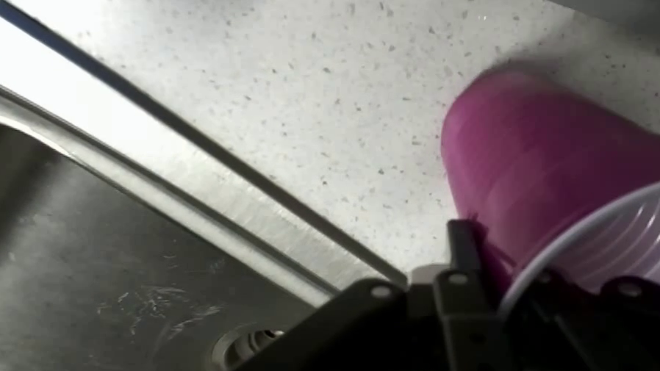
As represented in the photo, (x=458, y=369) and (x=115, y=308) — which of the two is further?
(x=115, y=308)

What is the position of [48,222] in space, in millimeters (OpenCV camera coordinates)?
(-211, 28, 424)

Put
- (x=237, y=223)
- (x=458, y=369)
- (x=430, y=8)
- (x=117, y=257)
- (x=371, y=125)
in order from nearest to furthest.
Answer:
(x=458, y=369) → (x=430, y=8) → (x=371, y=125) → (x=237, y=223) → (x=117, y=257)

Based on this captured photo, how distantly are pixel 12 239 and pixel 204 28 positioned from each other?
0.981 feet

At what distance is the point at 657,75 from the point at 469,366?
0.654 feet

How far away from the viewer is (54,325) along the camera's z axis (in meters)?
0.478

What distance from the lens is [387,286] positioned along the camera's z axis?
0.123 metres

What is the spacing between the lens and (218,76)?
0.234 m

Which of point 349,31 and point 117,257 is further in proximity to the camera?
point 117,257

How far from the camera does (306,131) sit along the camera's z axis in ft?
0.801

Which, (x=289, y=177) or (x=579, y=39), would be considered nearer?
(x=579, y=39)

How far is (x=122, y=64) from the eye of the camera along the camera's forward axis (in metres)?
0.233

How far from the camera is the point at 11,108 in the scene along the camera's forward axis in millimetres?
247

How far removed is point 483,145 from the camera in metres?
0.172

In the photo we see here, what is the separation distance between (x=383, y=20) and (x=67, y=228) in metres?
0.320

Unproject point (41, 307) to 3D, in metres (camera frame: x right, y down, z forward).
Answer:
(-0.240, 0.102, 0.468)

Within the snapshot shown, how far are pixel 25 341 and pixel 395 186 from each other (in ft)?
1.304

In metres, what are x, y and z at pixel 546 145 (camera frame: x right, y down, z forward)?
(0.060, -0.011, 0.143)

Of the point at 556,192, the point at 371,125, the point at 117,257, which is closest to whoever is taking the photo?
the point at 556,192

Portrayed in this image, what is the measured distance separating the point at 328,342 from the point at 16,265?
1.385 ft

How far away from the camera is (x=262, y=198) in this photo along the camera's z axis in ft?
0.856

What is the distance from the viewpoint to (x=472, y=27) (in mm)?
219

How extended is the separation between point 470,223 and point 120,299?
38.6cm
